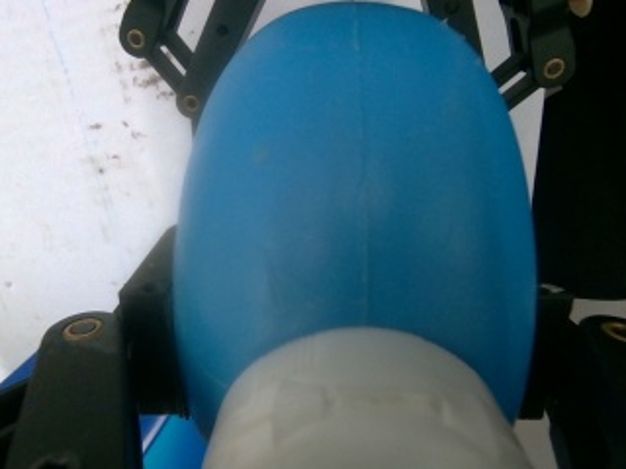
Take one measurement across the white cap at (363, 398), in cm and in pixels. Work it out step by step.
Actual size ≈ 3.5 cm
Endpoints: (225, 398), (493, 398)
Apparent size = 493 − 225 = 268 px
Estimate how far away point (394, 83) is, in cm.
6.9
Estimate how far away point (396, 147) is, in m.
0.067
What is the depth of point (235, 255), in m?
0.069
